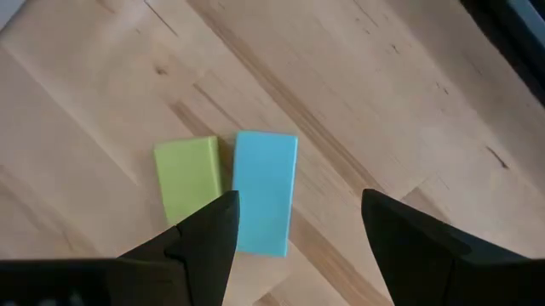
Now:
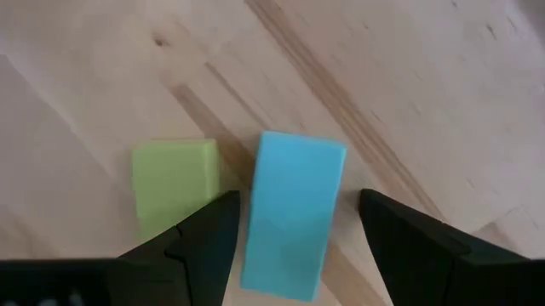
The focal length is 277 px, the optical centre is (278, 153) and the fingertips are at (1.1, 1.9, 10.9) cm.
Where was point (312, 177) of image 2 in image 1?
[275, 161]
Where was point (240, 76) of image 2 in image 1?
[219, 92]
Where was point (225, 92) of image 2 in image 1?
[209, 104]
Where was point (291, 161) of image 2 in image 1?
[259, 151]
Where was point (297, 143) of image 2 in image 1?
[262, 136]
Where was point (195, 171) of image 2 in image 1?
[203, 161]
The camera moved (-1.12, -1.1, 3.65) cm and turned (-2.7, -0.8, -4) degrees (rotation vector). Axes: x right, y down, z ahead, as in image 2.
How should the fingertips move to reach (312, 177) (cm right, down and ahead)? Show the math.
Same point in image 1: (275, 161)
Lens distortion: small
Without the rotation = (275, 161) rotated by (2.7, 0.8, 4) degrees = (279, 148)
Shift in x = 279 - 312 = -33 px
Pixels from centre = 279 - 278 = 1 px
Depth = (focal length * move right - pixels from centre * move ahead) / shift = (277 * (-1.12) - 1 * 3.65) / (-33) = (-310.24 - 3.65) / (-33) = -313.89 / (-33) = 9.5 cm
Right of the camera = (x - centre x) * depth / focal length = (312 - 278) * 9.5 / 277 = 1.2 cm
Down from the camera = (y - centre y) * depth / focal length = (177 - 153) * 9.5 / 277 = 0.8 cm
Offset = (right, down, depth) - fingertips = (1.2, 0.8, 9.5) - (1.1, 1.9, 10.9) = (0.1, -1.1, -1.4) cm
Is that point where the fingertips would close? maybe
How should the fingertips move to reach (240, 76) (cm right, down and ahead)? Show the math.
Same point in image 1: (219, 92)
Lens distortion: small
Without the rotation = (219, 92) rotated by (2.7, 0.8, 4) degrees = (227, 74)
Shift in x = 227 - 240 = -13 px
Pixels from centre = 227 - 278 = -51 px
Depth = (focal length * move right - pixels from centre * move ahead) / shift = (277 * (-1.12) - (-51) * 3.65) / (-13) = (-310.24 - (-186.15)) / (-13) = -124.09 / (-13) = 9.5 cm
Right of the camera = (x - centre x) * depth / focal length = (240 - 278) * 9.5 / 277 = -1.3 cm
Down from the camera = (y - centre y) * depth / focal length = (76 - 153) * 9.5 / 277 = -2.6 cm
Offset = (right, down, depth) - fingertips = (-1.3, -2.6, 9.5) - (1.1, 1.9, 10.9) = (-2.4, -4.5, -1.4) cm
Is that point where the fingertips would close? no
